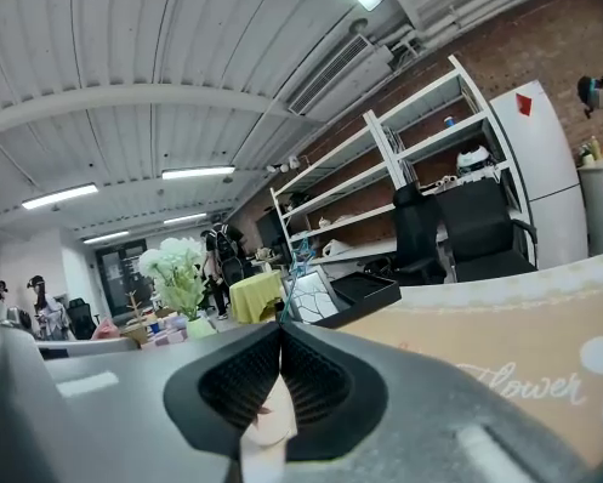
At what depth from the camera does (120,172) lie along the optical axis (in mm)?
2018

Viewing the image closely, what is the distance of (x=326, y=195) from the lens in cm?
236.5

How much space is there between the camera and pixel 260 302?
5.548 feet

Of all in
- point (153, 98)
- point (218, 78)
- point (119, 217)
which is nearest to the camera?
point (153, 98)

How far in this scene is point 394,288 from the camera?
1.328 ft

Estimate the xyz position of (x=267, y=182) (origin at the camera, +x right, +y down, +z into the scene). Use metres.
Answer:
(-0.793, -1.397, 4.148)

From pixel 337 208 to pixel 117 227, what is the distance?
508.9 cm

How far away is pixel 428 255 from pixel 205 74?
2.60m

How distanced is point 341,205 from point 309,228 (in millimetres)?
782

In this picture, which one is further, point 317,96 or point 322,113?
point 322,113

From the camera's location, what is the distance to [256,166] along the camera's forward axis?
3.90m

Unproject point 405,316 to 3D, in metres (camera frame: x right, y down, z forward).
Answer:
(0.209, 0.149, 0.334)

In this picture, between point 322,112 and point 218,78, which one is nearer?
point 218,78

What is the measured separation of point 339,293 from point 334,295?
10.0cm

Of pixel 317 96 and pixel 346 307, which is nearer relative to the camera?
pixel 346 307

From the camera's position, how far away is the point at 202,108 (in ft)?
5.70

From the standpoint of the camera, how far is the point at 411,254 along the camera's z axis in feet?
4.49

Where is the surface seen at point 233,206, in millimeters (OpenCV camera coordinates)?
(-2075, -1059, 5303)

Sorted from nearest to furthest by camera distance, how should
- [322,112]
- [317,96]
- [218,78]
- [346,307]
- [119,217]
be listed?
[346,307]
[218,78]
[317,96]
[322,112]
[119,217]

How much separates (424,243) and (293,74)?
2287 mm

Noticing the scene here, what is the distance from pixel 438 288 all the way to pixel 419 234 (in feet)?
3.50

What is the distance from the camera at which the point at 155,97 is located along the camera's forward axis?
3.711 feet

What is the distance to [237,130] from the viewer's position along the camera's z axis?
95.82 inches
